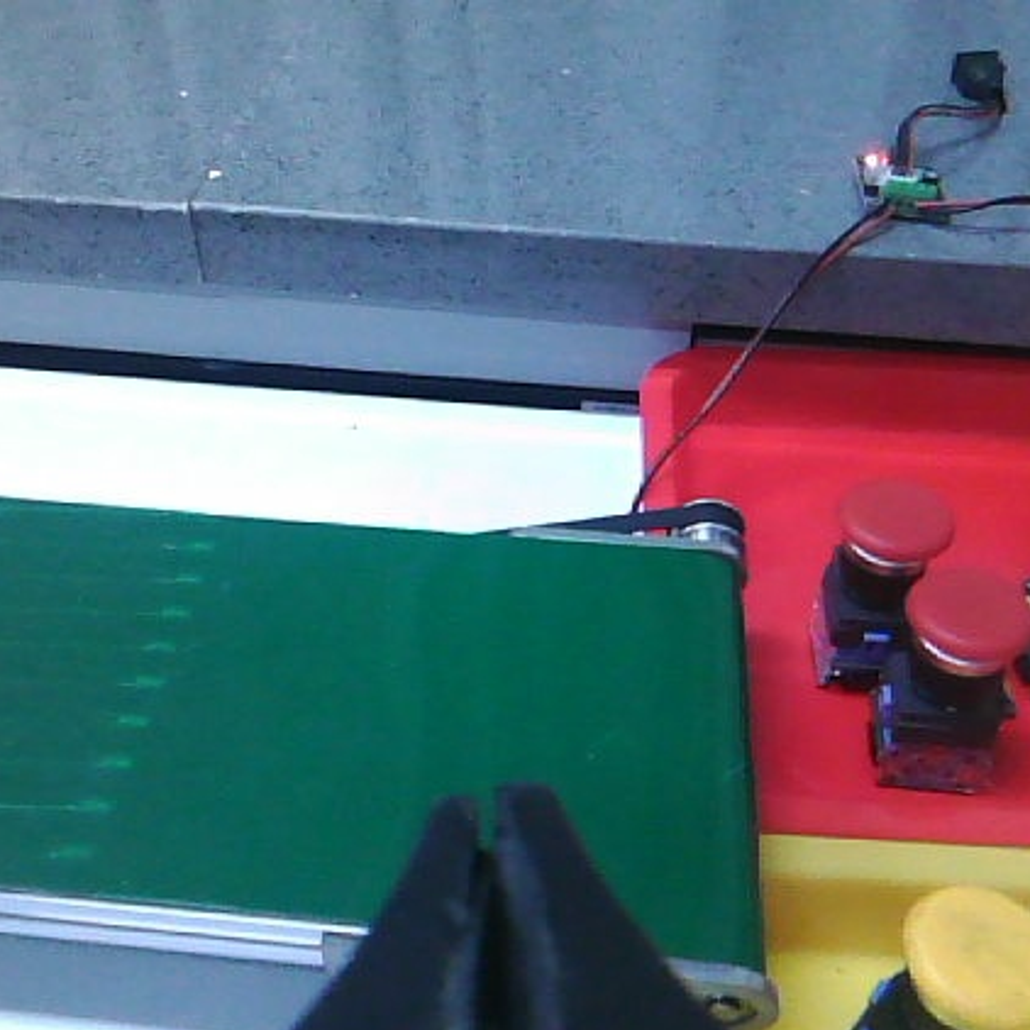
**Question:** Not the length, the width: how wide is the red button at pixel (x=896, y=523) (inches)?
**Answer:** 1.4 inches

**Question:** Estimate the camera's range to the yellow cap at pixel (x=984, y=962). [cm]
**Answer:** Somewhere near 28.5 centimetres.

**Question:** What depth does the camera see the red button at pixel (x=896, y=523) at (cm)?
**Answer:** It's roughly 39.8 centimetres from the lens.

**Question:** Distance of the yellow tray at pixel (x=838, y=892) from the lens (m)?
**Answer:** It's about 0.359 metres away.

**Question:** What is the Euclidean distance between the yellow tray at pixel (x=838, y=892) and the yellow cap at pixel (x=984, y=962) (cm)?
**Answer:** approx 7.5 centimetres

